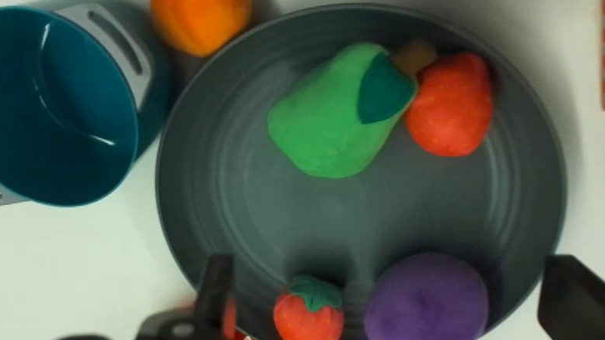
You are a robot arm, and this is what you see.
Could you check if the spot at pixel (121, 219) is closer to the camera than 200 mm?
No.
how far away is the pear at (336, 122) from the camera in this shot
Around 30 cm.
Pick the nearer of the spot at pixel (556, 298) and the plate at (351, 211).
The spot at pixel (556, 298).
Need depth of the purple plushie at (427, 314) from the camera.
Around 35 cm.
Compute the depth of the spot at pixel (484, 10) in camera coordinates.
Around 33 cm.
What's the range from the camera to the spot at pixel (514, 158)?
Around 35 cm.
